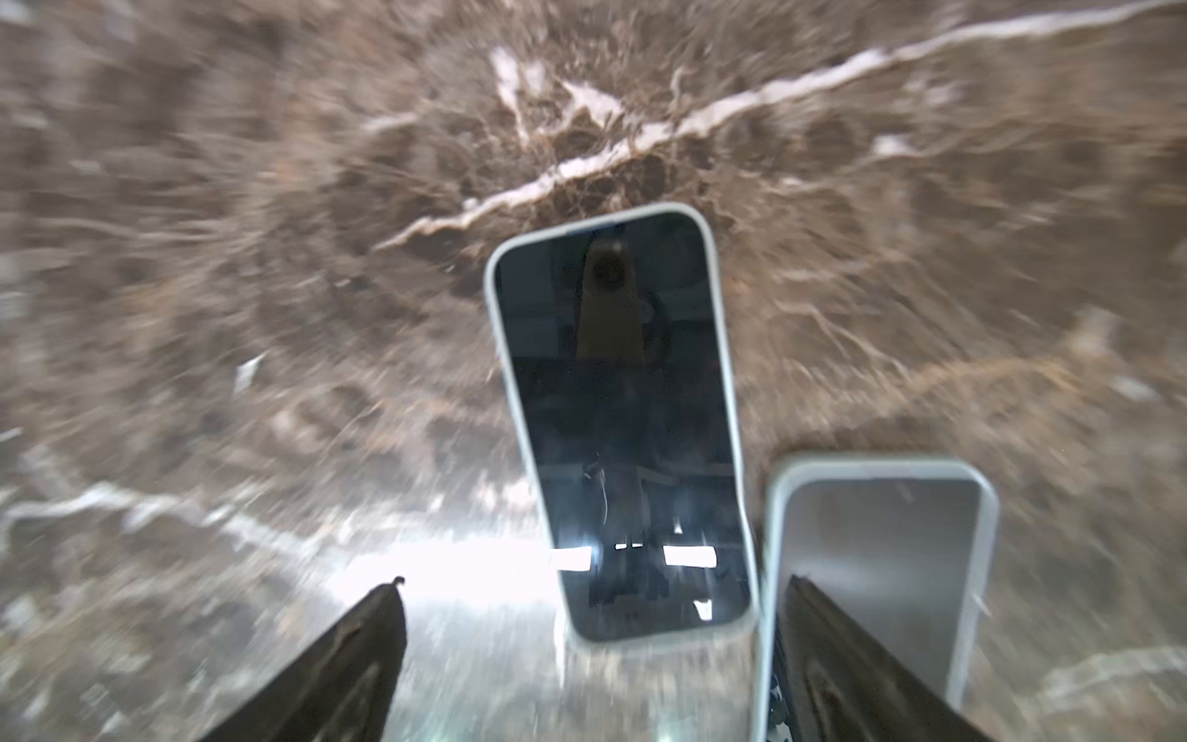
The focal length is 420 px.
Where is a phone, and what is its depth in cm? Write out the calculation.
Position in the image: (603, 292)
Edge pixels: (593, 219), (650, 640)
Size in the image = sqrt((650 - 593)^2 + (640 - 219)^2) = 425 px
Actual size: about 14.8 cm
Distance = focal length * actual size / size in the image = 420 * 14.8 / 425 = 14.6 cm
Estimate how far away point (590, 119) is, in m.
0.134
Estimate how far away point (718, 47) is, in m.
0.129
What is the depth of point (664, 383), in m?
0.140
